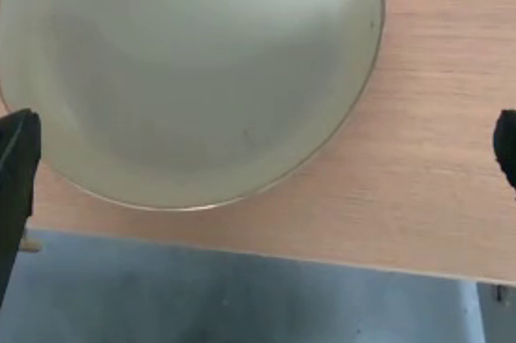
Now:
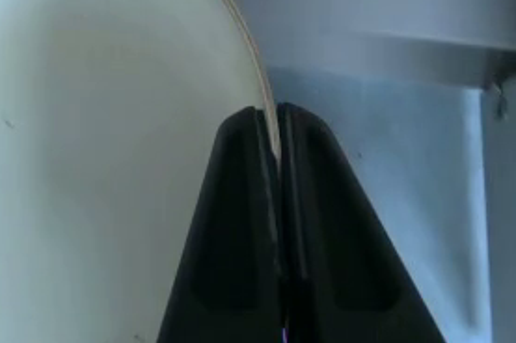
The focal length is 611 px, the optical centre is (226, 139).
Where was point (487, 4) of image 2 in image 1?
hidden
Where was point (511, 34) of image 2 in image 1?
hidden
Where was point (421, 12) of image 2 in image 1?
hidden
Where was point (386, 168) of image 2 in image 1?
out of view
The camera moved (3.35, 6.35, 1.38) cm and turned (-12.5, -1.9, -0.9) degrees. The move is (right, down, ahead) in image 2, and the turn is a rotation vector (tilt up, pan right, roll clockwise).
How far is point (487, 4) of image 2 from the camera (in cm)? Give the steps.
Match in image 1: hidden, so can't triangulate
Depth by eye ≈ 53.4 cm
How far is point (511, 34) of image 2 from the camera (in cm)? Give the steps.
Match in image 1: hidden, so can't triangulate
Depth by eye ≈ 53.0 cm
